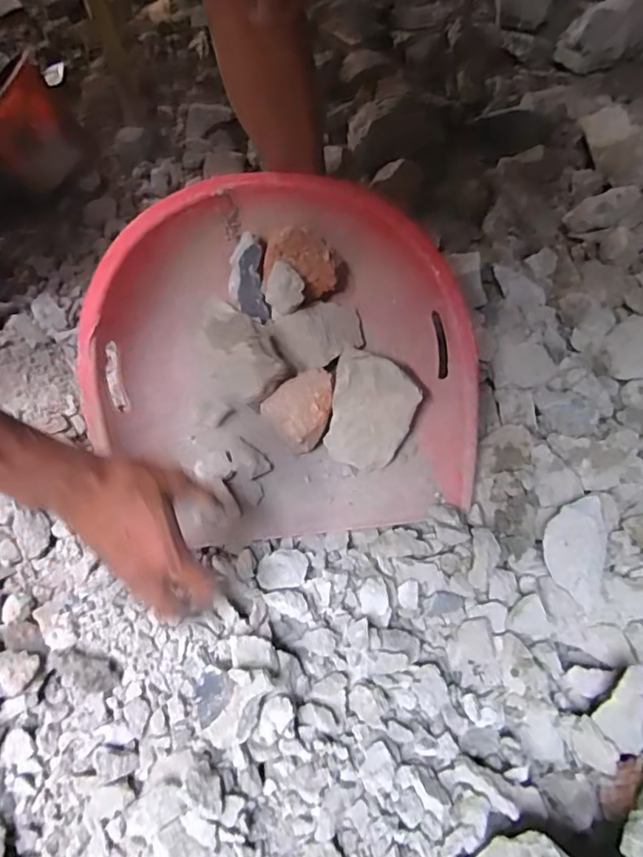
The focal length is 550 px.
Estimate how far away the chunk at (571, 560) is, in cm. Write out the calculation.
Endpoints: (596, 495), (586, 611)
True size ≈ 12.4 cm
Apparent size = sqrt((596 - 586)^2 + (611 - 495)^2) = 116 px
Depth = focal length * true size / apparent size = 550 * 12.4 / 116 = 58.8 cm
